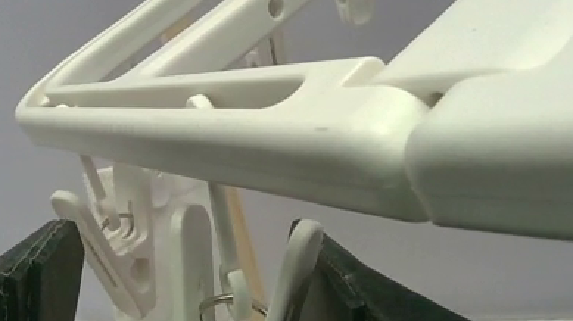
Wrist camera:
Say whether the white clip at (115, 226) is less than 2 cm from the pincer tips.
No.
